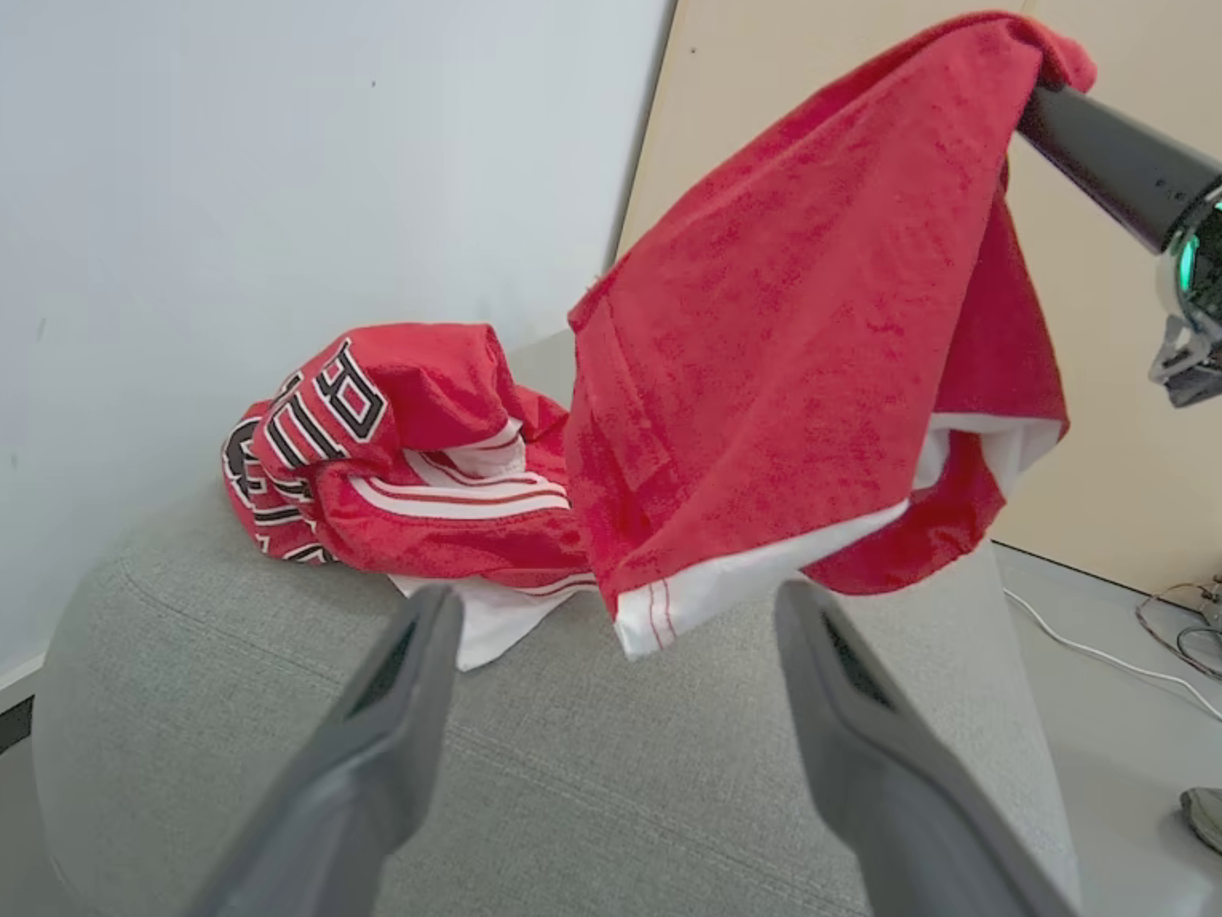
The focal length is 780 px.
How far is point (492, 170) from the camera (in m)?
1.06
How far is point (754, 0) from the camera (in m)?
1.37
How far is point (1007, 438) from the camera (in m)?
0.26
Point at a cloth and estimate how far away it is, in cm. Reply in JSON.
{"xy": [815, 408], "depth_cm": 21.5}
